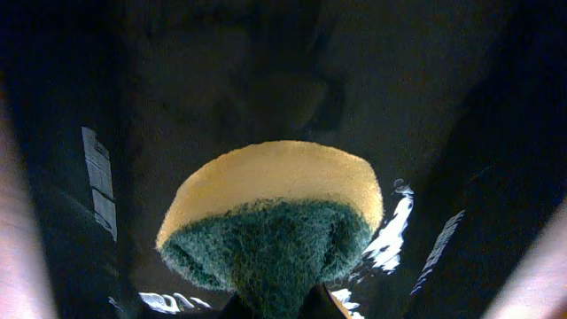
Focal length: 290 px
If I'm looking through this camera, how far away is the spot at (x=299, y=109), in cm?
12.3
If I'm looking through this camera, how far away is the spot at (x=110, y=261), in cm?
15.7
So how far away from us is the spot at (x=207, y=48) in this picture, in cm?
11.2
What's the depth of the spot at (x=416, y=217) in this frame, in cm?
14.8
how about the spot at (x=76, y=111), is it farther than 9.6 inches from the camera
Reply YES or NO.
NO
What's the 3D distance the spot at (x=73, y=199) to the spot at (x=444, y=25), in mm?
169
